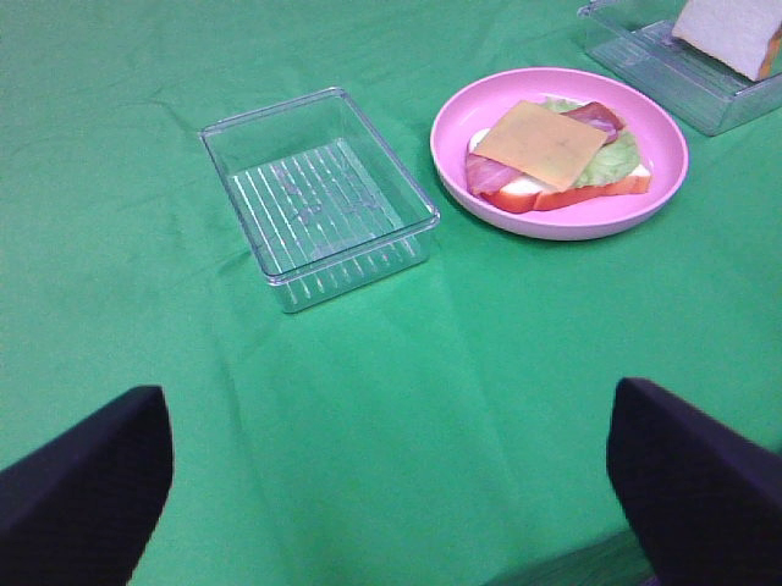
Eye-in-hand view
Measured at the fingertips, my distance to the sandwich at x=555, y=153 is 42 centimeters.
